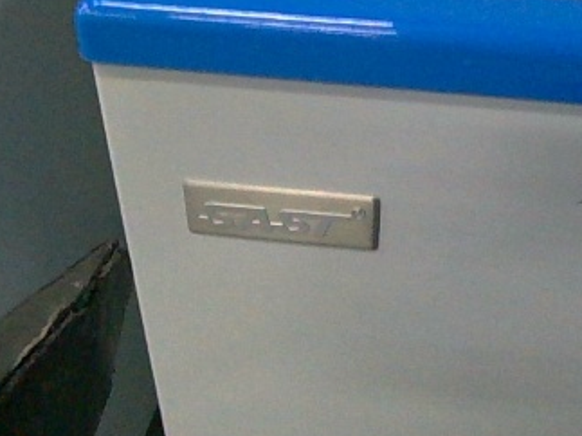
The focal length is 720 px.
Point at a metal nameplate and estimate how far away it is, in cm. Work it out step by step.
Pixel: (278, 215)
Edge pixels: (186, 207), (380, 224)
Span in the image = sqrt((380 - 186)^2 + (224 - 207)^2) = 195 px
Physical span: about 7.4 cm
Distance = focal length * physical span / span in the image = 720 * 7.4 / 195 = 27.3 cm
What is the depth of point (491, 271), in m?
0.27
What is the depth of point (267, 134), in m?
0.25
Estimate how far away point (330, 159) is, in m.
0.25
